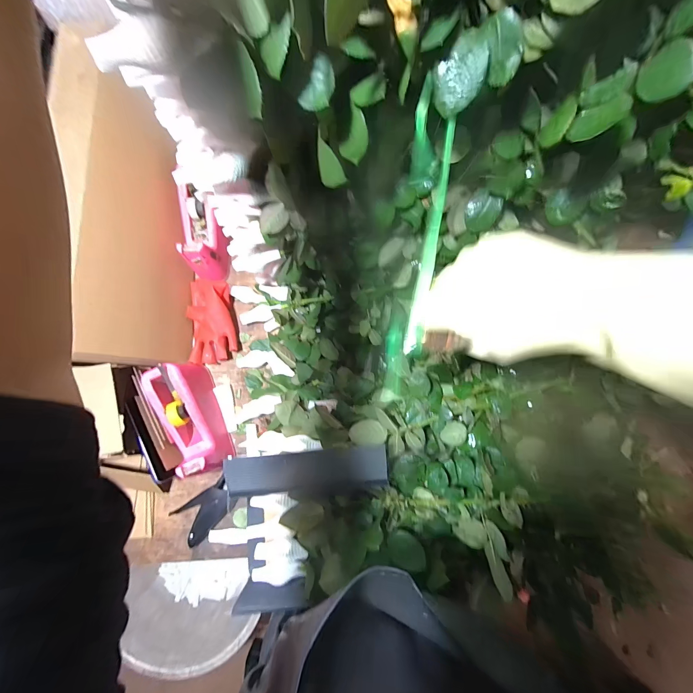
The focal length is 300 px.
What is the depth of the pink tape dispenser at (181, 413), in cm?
54.3
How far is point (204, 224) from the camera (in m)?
0.541
